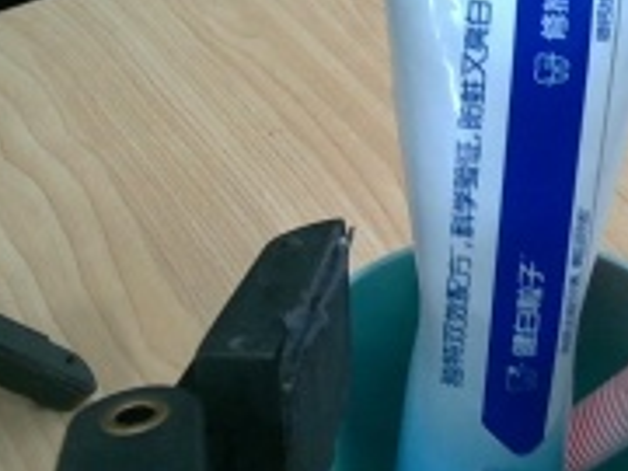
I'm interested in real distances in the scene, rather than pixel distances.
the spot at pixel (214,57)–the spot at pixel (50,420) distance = 7.8 inches
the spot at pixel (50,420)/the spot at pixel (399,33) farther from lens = the spot at pixel (50,420)
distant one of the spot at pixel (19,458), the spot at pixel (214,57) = the spot at pixel (214,57)
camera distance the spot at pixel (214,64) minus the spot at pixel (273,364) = 12.3 inches
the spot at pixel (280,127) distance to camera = 13.5 inches
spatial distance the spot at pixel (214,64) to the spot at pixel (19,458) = 8.0 inches
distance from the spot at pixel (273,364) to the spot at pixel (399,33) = 2.5 inches
